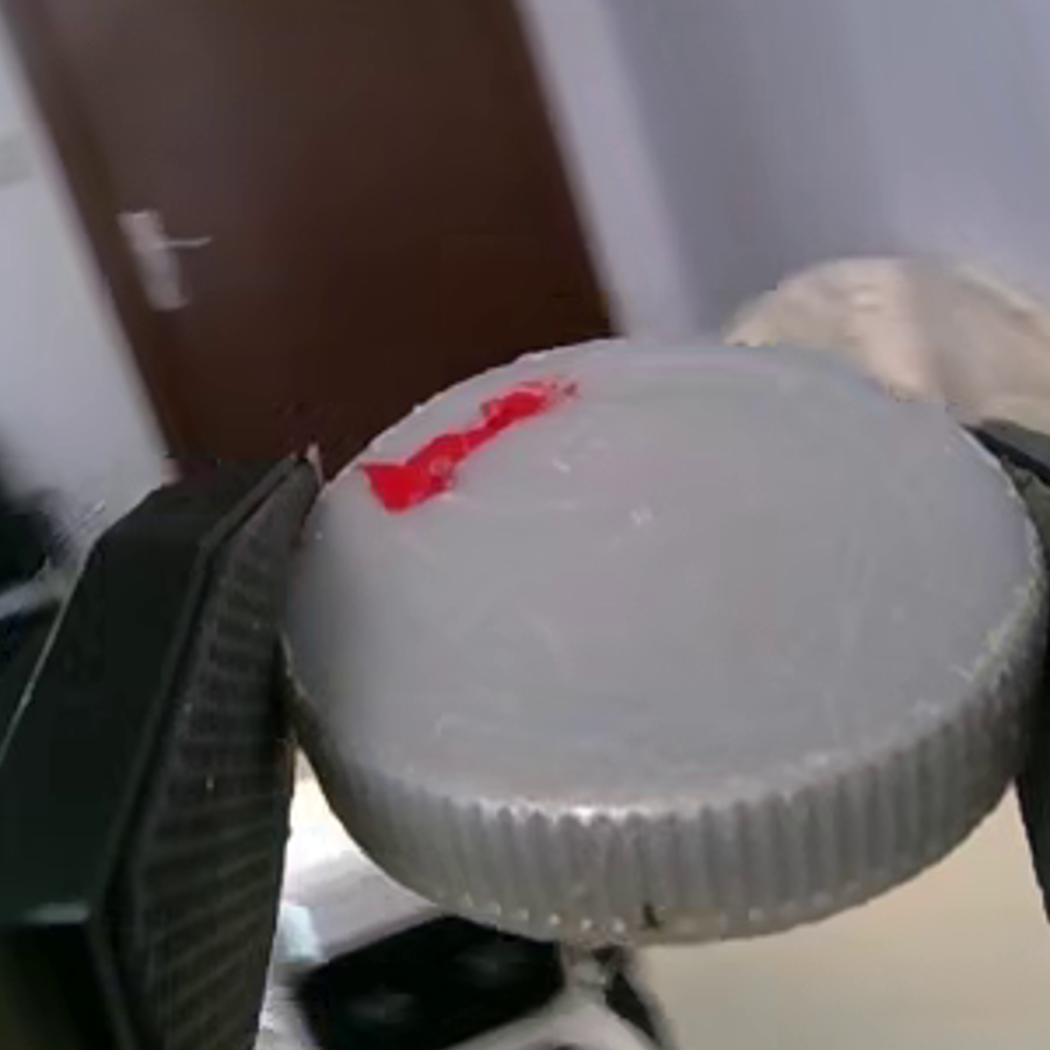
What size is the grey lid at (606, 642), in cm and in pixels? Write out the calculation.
Physical span ≈ 4.6 cm
Endpoints: (291, 630), (1039, 660)
Span in the image = sqrt((1039 - 291)^2 + (660 - 630)^2) = 749 px
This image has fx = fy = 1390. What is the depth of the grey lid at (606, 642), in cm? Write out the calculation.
Distance from the camera = focal length * physical span / span in the image = 1390 * 4.6 / 749 = 8.5 cm
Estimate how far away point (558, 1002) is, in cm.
20.5
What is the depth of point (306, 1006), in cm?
20.1
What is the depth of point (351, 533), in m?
0.096
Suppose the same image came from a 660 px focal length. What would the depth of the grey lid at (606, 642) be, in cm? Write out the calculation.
Distance from the camera = focal length * physical span / span in the image = 660 * 4.6 / 749 = 4.1 cm
